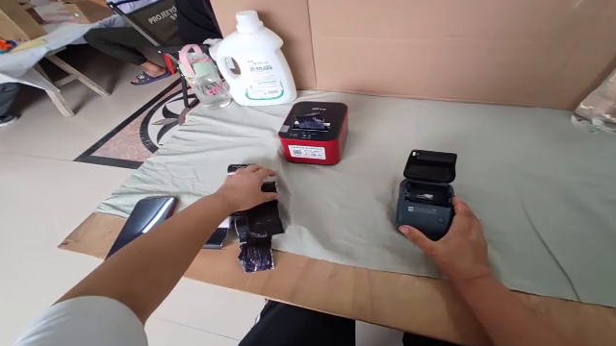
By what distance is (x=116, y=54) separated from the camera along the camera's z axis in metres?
1.71

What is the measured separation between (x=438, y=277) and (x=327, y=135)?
1.119ft

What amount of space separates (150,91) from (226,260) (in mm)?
1979

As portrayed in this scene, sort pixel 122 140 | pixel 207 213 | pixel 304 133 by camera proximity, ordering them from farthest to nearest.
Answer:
pixel 122 140
pixel 304 133
pixel 207 213

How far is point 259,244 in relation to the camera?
50.4cm

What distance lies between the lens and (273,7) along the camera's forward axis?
63.2 centimetres

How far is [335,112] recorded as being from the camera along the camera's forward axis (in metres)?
0.59

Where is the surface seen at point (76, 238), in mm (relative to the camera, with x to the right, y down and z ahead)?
(-429, 156, 578)

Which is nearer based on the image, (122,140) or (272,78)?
(272,78)

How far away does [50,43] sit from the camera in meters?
1.47

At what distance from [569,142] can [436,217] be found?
410mm

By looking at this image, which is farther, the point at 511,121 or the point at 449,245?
the point at 511,121

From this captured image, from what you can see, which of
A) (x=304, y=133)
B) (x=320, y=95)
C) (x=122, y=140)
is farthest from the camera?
(x=122, y=140)

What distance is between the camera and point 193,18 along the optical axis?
1123 mm

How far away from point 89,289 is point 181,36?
137.2cm

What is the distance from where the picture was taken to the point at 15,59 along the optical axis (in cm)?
137.1

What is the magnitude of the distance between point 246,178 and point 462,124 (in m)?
0.53

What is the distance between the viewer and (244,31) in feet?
2.00

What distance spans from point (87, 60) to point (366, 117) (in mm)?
1983

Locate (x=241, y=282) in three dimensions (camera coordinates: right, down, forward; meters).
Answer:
(-0.100, 0.213, 0.482)

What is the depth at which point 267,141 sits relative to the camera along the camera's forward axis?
2.290 feet

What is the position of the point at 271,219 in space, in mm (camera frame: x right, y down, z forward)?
(-62, 100, 522)
